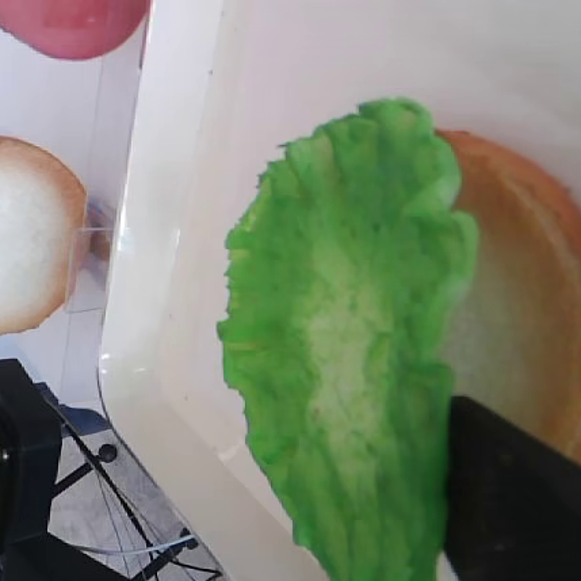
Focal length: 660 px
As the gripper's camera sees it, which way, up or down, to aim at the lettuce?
Up
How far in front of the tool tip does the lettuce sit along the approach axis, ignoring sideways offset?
Roughly 1.1 cm
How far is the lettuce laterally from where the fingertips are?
Right by 2.5 cm
